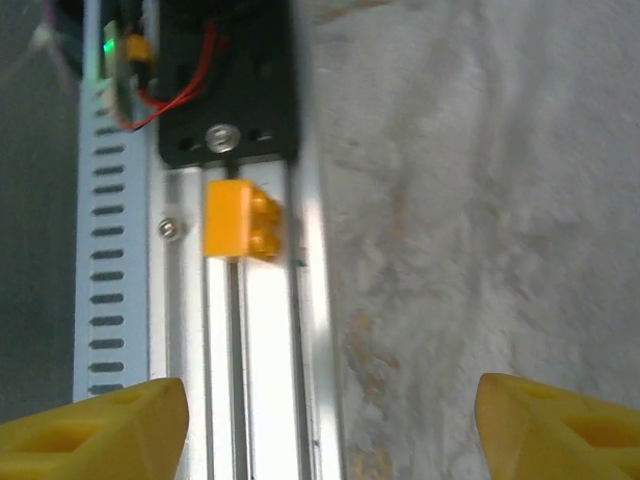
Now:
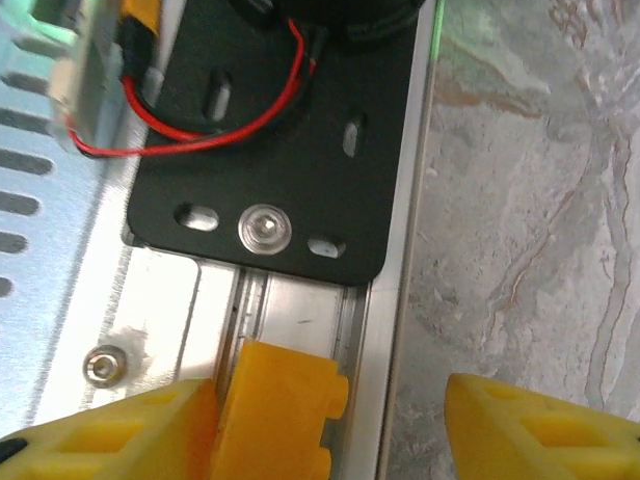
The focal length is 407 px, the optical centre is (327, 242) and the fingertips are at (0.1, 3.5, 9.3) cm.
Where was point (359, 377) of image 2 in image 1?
[304, 205]
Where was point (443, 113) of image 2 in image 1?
[323, 29]
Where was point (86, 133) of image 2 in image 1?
[128, 121]
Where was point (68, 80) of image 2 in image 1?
[110, 97]
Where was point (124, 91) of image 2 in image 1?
[139, 94]
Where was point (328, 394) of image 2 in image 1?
[250, 199]
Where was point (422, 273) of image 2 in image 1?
[331, 134]
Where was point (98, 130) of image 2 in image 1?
[136, 119]
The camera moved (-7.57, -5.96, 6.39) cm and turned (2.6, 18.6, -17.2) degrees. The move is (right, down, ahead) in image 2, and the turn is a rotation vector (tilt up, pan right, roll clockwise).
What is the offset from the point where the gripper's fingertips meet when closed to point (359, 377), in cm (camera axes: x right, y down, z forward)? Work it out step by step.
Same point in image 1: (304, 205)
Lens distortion: small
With the camera's turn undone = (304, 205) rotated by (-2.6, -18.6, 17.2) degrees = (177, 195)
Disparity in x = 177 - 359 = -182 px
Pixels from centre = 177 - 327 = -150 px
Depth = (focal length · move right - pixels from centre · move ahead) / disparity = (407 · (-7.57) - (-150) · 6.39) / (-182) = (-3080.99 - (-958.5)) / (-182) = -2122.49 / (-182) = 11.7 cm
Right of the camera = (x - centre x) · depth / focal length = (359 - 327) · 11.7 / 407 = 0.9 cm
Down from the camera = (y - centre y) · depth / focal length = (377 - 242) · 11.7 / 407 = 3.9 cm
Offset = (right, down, depth) - fingertips = (0.9, 3.9, 11.7) - (0.1, 3.5, 9.3) = (0.8, 0.4, 2.4) cm
Would closing now pinch that exact spot? no
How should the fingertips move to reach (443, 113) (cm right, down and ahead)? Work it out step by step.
Same point in image 1: (323, 29)
Lens distortion: small
With the camera's turn undone = (323, 29) rotated by (-2.6, -18.6, 17.2) degrees = (253, 34)
Disparity in x = 253 - 443 = -190 px
Pixels from centre = 253 - 327 = -74 px
Depth = (focal length · move right - pixels from centre · move ahead) / disparity = (407 · (-7.57) - (-74) · 6.39) / (-190) = (-3080.99 - (-472.86)) / (-190) = -2608.13 / (-190) = 13.7 cm
Right of the camera = (x - centre x) · depth / focal length = (443 - 327) · 13.7 / 407 = 3.9 cm
Down from the camera = (y - centre y) · depth / focal length = (113 - 242) · 13.7 / 407 = -4.3 cm
Offset = (right, down, depth) - fingertips = (3.9, -4.3, 13.7) - (0.1, 3.5, 9.3) = (3.8, -7.8, 4.4) cm
Would closing now pinch that exact spot? no
